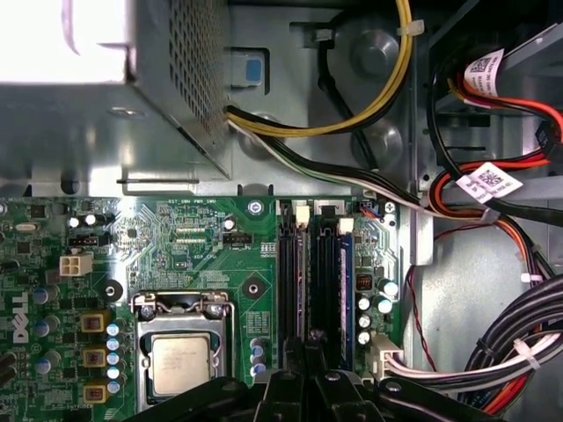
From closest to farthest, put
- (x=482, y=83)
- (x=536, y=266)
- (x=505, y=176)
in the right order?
(x=505, y=176) → (x=482, y=83) → (x=536, y=266)

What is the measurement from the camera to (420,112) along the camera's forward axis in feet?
0.649

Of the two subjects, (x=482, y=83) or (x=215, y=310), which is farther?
(x=215, y=310)

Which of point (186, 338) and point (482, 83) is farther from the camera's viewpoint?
point (186, 338)

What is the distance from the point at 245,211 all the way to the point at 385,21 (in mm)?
136

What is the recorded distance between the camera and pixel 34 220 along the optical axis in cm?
18.0

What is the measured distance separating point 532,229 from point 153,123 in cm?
17.7

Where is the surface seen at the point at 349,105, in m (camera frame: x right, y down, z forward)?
(0.040, -0.064, 0.200)

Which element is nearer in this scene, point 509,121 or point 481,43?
point 481,43

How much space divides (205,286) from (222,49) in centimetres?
11.6

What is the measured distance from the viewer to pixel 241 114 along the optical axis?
0.556 ft

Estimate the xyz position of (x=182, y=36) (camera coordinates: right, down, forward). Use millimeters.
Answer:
(-21, -38, 73)

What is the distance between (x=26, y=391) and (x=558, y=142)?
0.264m

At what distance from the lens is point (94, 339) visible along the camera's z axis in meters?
0.181

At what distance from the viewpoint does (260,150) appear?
0.644ft

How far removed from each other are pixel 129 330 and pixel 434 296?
0.175 metres

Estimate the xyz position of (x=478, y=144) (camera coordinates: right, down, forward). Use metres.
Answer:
(0.114, -0.041, 0.199)

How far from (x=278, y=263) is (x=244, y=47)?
0.123 metres

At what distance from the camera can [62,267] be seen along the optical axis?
0.170 m

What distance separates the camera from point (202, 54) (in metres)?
0.101

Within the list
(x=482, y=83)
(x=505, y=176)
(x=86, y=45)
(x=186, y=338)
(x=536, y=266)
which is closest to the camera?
(x=86, y=45)

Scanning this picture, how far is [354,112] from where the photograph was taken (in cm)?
20.0

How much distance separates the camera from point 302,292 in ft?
0.597
